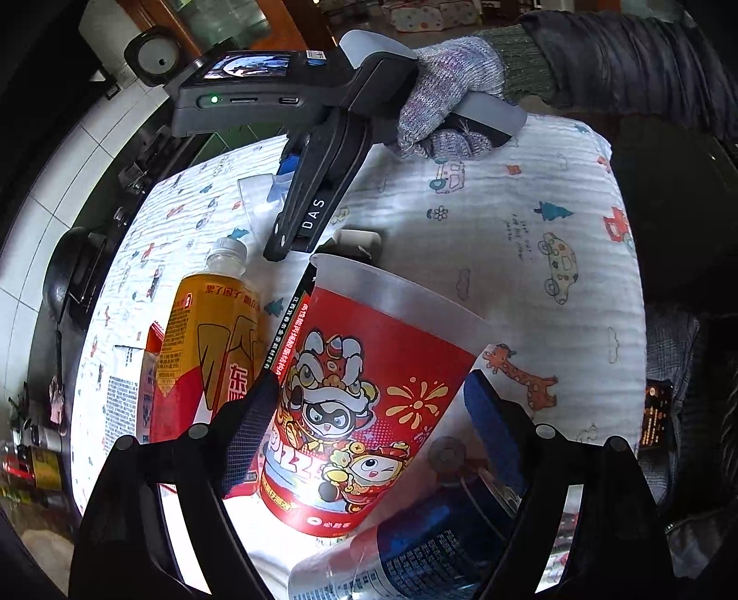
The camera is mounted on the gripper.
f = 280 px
<question>Is the distance from the camera to the surface at 377,517 greater than the distance to the surface at 342,296?</question>
<answer>yes</answer>
<question>Find how much deeper the surface at 192,370 is than the surface at 397,367 in this image. Reply in plain English.</question>
<answer>With the surface at 397,367 set to zero depth, the surface at 192,370 sits at 4.3 cm.</answer>
<question>Does the surface at 335,475 appear closer to the camera than the surface at 144,181 in this picture?</question>
<answer>yes</answer>
<question>how far away is the surface at 377,517 from the surface at 144,181
Reply in plain English.</question>
<answer>Measured in 3D, the distance from the surface at 144,181 to the surface at 377,517 is 90.2 cm.</answer>
<question>16 cm: is the surface at 402,410 farther than that from the camera?</question>
<answer>no</answer>
